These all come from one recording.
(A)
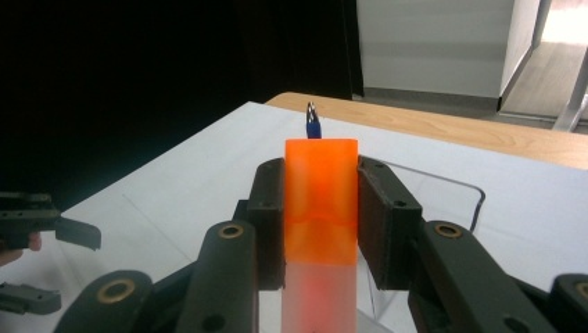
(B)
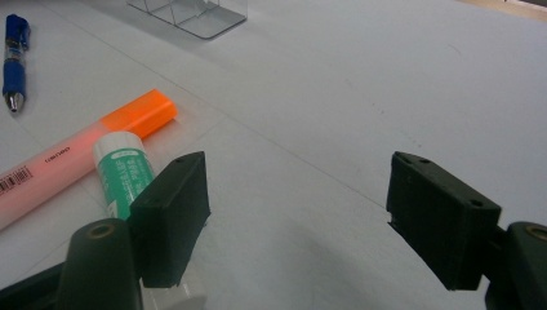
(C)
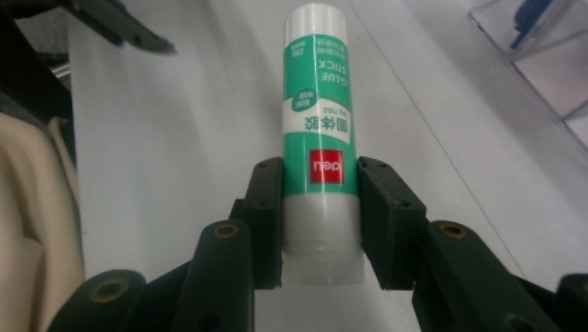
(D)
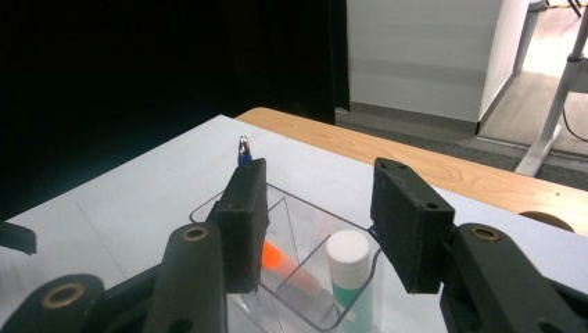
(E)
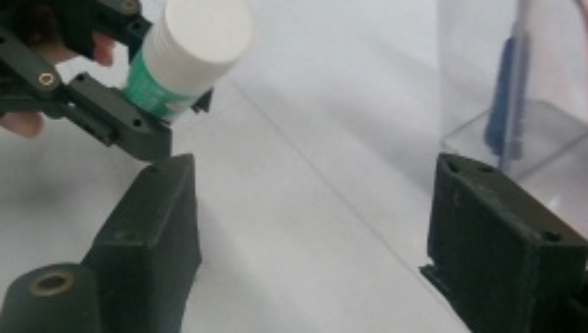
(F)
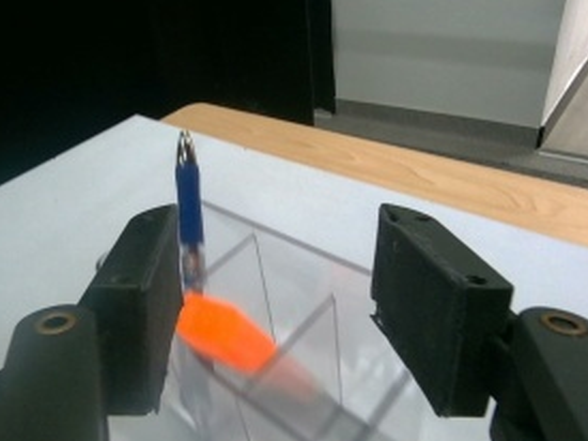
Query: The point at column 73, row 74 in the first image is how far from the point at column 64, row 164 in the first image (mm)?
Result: It comes to 277 mm.
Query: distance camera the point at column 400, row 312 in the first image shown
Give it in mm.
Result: Depth: 222 mm.
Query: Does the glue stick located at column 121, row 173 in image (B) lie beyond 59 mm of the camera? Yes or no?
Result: Yes
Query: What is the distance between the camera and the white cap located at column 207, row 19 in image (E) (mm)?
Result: Somewhere near 155 mm.
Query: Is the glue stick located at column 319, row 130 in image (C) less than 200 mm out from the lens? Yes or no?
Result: Yes
